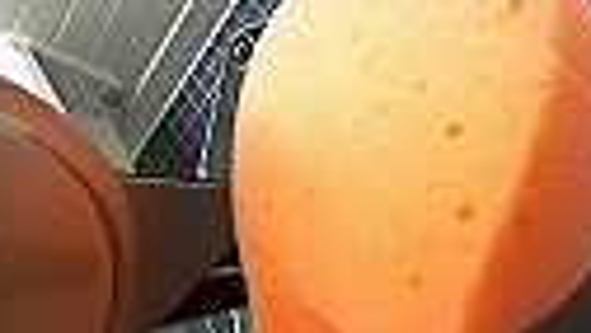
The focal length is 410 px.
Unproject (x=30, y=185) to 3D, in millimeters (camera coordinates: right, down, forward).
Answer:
(-71, 5, 115)

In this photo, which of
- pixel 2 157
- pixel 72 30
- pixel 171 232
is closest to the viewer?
pixel 2 157

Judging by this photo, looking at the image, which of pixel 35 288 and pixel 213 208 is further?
pixel 213 208

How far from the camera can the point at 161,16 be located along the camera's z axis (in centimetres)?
115.5

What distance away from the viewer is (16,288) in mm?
115

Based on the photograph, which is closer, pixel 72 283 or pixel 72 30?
pixel 72 283

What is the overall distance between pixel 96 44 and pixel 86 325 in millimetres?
1117

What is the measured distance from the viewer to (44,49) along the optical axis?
40.45 inches

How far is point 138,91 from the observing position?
3.988ft

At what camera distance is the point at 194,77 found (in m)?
1.158

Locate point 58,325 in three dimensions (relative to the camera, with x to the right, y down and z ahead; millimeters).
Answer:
(-70, 48, 124)

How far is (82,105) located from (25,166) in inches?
44.63

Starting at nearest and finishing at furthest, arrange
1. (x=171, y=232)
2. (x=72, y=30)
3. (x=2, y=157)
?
(x=2, y=157)
(x=171, y=232)
(x=72, y=30)

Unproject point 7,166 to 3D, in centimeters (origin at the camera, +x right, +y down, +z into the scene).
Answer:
(-7.4, 0.0, 11.0)

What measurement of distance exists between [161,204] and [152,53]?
1.110m

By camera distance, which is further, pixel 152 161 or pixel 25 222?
pixel 152 161

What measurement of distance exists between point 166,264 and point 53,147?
0.091 metres

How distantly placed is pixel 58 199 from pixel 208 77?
3.439ft

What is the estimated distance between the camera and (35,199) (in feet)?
0.380

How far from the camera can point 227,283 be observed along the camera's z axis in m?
0.245

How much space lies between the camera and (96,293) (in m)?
0.131

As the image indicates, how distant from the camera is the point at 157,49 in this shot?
1197mm

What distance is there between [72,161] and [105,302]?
0.152ft
